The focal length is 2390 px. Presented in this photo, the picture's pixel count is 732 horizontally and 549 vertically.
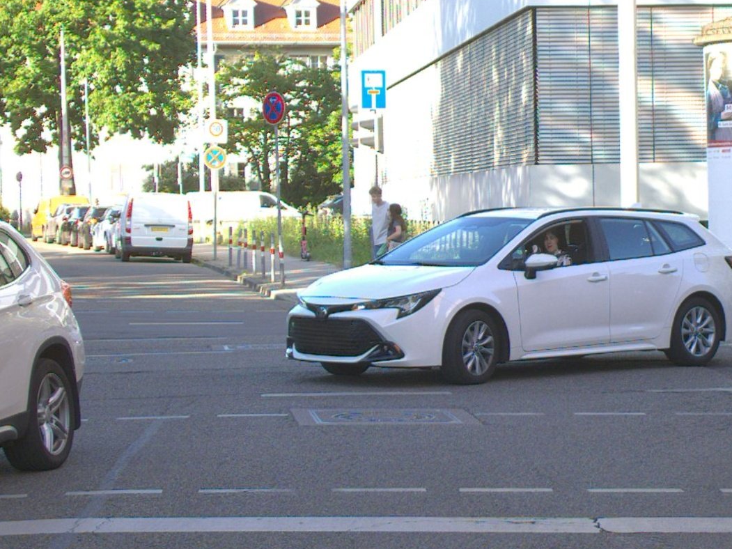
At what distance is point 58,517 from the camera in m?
11.9

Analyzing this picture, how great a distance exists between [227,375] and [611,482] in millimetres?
8179

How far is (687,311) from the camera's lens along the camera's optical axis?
20.9 meters

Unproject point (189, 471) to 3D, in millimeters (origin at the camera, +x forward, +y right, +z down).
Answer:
(13631, -1001, 1111)

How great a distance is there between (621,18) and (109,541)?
3693 centimetres

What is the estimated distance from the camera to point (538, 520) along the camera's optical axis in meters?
11.7

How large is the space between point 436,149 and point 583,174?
24482 millimetres

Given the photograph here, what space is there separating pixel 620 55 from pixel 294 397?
96.4 feet

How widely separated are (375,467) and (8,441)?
2.16 m

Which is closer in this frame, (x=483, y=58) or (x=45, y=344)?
(x=45, y=344)

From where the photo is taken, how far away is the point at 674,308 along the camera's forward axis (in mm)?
20808

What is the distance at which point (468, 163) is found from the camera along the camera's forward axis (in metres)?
62.4

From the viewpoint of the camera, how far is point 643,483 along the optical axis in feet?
43.4

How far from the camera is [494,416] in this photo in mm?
16836

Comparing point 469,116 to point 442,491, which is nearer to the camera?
point 442,491

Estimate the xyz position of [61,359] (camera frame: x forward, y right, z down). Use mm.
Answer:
(13689, -1735, 483)

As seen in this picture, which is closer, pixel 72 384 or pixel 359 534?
pixel 359 534

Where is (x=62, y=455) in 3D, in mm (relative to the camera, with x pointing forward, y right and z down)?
(13902, -1758, 1043)

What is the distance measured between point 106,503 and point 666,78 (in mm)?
35731

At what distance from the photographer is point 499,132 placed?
55780mm

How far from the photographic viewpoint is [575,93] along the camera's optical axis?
46926mm

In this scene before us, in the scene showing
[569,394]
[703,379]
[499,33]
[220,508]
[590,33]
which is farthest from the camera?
[499,33]

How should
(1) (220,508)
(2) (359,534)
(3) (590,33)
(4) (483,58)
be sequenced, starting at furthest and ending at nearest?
(4) (483,58) → (3) (590,33) → (1) (220,508) → (2) (359,534)
